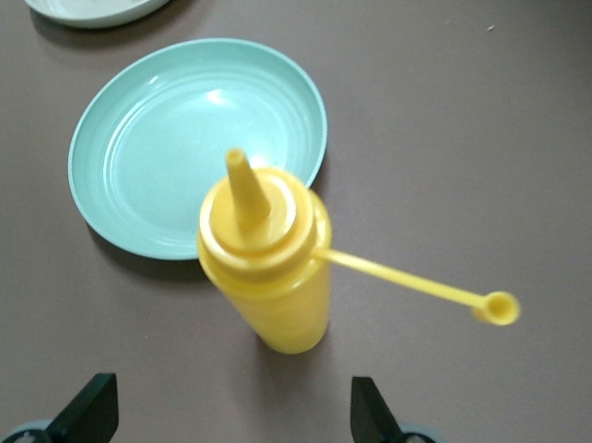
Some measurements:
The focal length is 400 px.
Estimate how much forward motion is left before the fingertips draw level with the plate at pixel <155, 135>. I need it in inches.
7.2in.
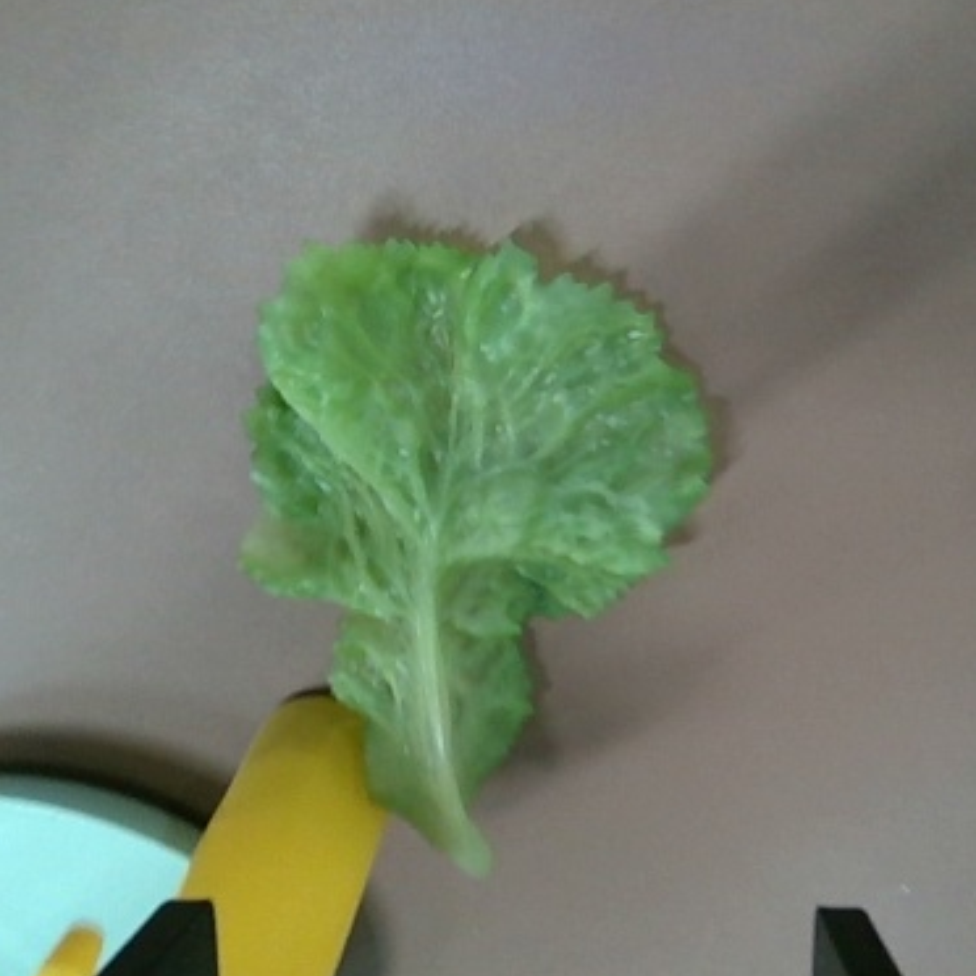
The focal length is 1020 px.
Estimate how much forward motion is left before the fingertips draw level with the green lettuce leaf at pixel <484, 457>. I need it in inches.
3.7in.
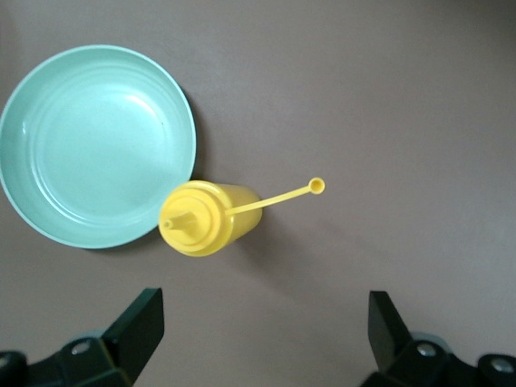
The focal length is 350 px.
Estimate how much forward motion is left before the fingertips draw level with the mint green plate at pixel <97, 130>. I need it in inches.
8.2in.
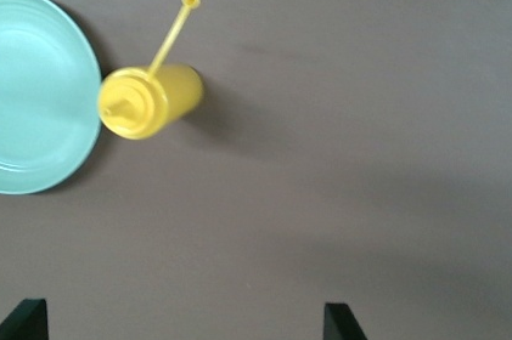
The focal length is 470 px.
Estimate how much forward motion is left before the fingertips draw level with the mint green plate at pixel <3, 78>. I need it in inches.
12.3in.
